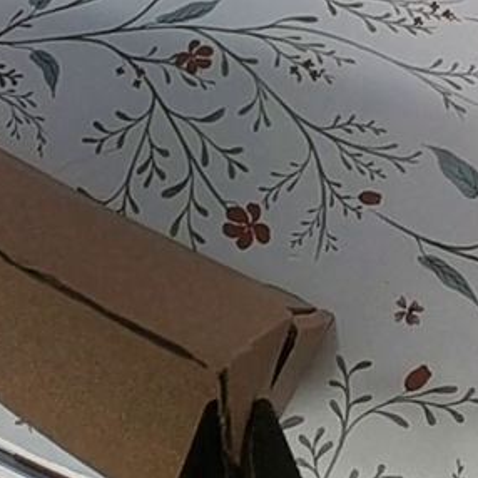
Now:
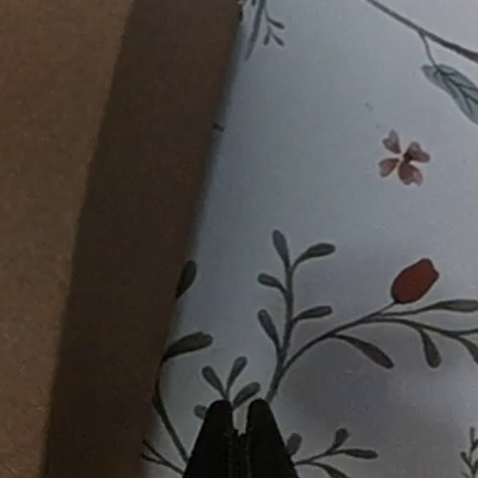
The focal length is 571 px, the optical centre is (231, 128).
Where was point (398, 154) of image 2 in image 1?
[405, 308]
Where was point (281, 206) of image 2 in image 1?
[340, 342]
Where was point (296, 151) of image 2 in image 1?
[347, 311]
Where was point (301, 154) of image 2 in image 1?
[350, 312]
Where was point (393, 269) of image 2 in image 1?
[405, 372]
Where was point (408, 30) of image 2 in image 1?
[409, 236]
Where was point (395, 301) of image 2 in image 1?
[407, 390]
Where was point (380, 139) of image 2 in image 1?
[394, 301]
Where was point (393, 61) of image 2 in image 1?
[401, 255]
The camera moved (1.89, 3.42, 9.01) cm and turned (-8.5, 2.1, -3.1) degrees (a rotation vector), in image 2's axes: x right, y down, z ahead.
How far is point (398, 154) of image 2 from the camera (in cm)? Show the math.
Match in image 1: (405, 308)
Lens distortion: too large to triangulate
Depth by eye ≈ 11.5 cm
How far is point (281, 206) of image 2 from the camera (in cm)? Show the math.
Match in image 1: (340, 342)
Lens distortion: too large to triangulate
Depth by eye ≈ 11.8 cm
